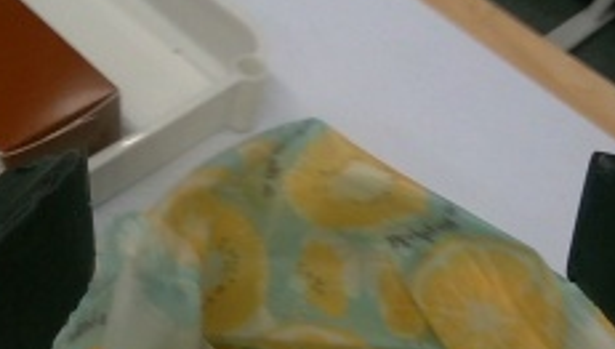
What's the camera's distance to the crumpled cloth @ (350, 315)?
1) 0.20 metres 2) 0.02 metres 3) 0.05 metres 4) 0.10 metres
1)
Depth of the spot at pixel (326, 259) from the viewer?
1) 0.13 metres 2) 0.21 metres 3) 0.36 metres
2)
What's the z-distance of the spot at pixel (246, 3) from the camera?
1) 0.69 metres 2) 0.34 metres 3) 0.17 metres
2)
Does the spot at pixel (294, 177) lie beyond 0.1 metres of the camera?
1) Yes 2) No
1)
